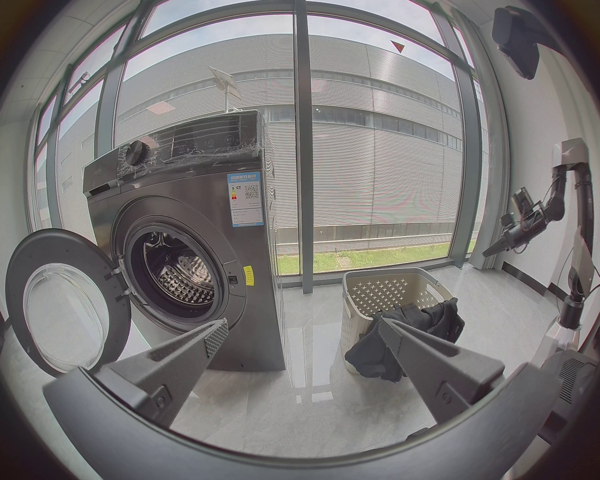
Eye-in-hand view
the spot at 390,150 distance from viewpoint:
91 cm
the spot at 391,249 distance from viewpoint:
117 cm
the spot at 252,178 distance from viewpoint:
30 cm
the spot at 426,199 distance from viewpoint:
105 cm
